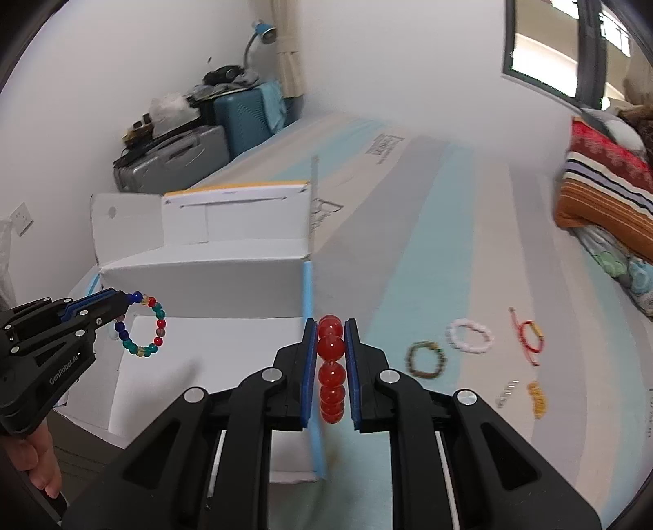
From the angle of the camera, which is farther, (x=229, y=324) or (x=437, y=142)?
(x=437, y=142)

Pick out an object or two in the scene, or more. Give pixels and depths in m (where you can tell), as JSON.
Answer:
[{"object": "red bead bracelet", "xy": [332, 367]}, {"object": "bed", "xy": [469, 253], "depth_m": 0.495}]

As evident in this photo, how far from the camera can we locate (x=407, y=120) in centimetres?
100.2

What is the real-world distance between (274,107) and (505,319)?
121.3cm

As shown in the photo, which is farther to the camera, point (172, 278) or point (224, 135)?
point (224, 135)

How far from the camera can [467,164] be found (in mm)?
832

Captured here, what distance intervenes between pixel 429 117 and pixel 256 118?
30.84 inches

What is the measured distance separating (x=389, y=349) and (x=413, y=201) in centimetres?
44.4

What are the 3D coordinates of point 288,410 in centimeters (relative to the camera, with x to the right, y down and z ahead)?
(-1.3, 4.2, 6.4)

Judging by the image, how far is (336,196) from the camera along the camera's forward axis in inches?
25.52

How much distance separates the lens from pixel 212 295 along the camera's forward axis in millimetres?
322

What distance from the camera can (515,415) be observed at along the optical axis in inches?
9.40

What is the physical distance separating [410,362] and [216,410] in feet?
0.99

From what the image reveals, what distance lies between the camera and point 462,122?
2.918 feet

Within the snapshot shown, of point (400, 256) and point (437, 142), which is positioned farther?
point (437, 142)

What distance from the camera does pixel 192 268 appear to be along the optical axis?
28.4 centimetres

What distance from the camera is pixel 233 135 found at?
89.5 cm

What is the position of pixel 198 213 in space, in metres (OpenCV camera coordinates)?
(-0.289, -0.112, 0.478)
